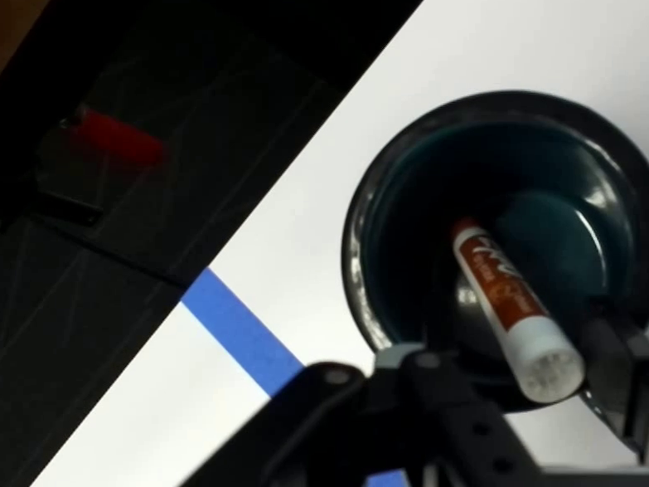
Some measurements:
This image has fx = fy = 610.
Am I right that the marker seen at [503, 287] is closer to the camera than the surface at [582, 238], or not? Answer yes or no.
yes
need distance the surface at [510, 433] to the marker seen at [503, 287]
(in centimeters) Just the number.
9.6
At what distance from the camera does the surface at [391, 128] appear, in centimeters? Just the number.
30.7
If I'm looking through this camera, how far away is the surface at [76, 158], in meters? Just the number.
1.493
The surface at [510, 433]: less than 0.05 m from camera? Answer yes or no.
no
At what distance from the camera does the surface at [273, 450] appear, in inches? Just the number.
3.9
